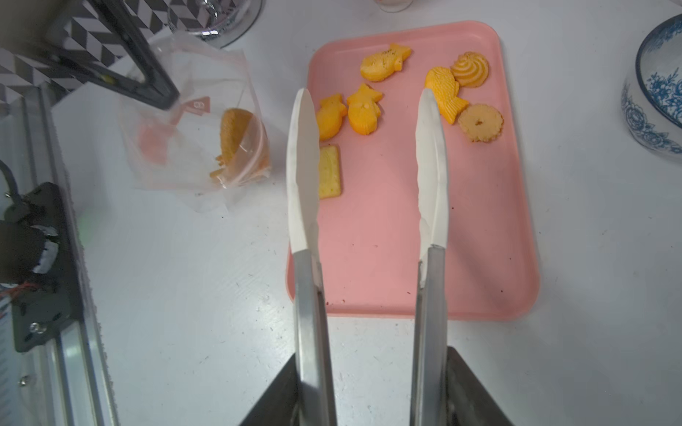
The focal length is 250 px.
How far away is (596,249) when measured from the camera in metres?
0.195

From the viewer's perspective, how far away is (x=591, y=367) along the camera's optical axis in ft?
0.553

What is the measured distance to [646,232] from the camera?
19.2 cm

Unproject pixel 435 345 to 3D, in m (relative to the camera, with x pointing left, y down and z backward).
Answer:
(-0.028, 0.036, -0.068)

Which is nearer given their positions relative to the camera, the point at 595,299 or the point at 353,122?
the point at 595,299

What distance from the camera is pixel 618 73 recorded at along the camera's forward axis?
0.250 metres

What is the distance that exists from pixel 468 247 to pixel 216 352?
0.257m

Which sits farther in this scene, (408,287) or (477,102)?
(477,102)

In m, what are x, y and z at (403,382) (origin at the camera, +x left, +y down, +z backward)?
(-0.051, 0.130, -0.192)

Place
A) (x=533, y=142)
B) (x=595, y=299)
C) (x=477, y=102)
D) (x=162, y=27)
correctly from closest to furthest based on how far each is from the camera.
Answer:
(x=595, y=299) < (x=533, y=142) < (x=477, y=102) < (x=162, y=27)

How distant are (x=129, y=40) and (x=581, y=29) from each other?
1.430 feet

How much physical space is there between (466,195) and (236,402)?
0.278 m

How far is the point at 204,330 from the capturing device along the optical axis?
251 mm

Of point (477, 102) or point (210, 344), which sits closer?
point (210, 344)

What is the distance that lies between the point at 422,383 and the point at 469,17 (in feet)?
1.327

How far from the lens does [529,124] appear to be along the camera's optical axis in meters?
0.249

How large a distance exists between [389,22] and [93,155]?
1.473 ft

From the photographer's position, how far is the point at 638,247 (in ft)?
0.620

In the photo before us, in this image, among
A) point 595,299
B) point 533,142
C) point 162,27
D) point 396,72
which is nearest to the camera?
point 595,299

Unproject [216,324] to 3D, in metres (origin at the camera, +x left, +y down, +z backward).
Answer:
(0.124, 0.105, -0.251)

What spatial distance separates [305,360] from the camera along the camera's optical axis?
0.069 meters

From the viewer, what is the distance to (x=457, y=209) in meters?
0.230

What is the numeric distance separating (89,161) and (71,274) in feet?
0.514
